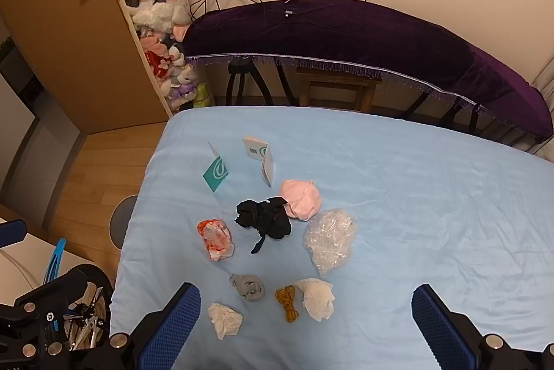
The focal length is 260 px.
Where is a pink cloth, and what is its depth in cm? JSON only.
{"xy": [302, 196], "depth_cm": 53.7}
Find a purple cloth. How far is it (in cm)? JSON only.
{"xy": [352, 36], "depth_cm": 66.9}
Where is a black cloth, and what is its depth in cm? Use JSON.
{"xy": [267, 215], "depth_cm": 49.4}
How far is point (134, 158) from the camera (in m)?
1.231
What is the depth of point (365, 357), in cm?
47.9
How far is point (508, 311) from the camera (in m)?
0.492
